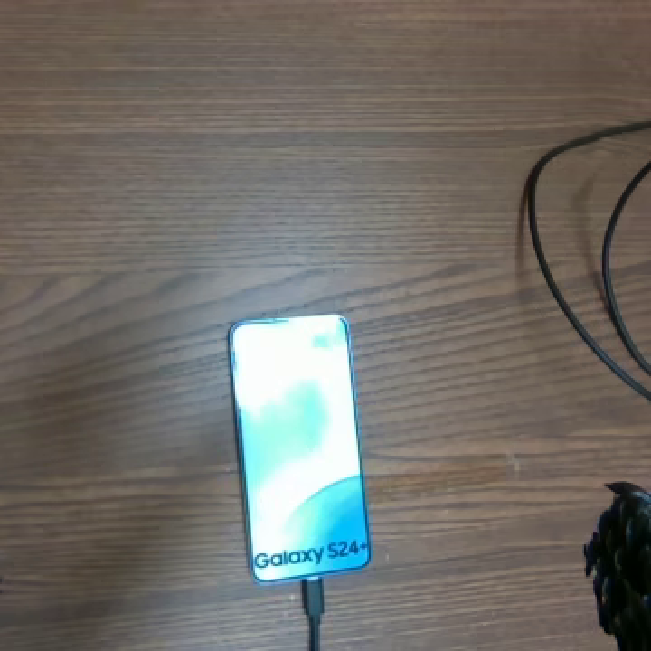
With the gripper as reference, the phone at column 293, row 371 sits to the right.
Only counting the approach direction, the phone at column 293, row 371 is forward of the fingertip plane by 10 in.
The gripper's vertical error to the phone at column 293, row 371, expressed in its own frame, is 4 in down.
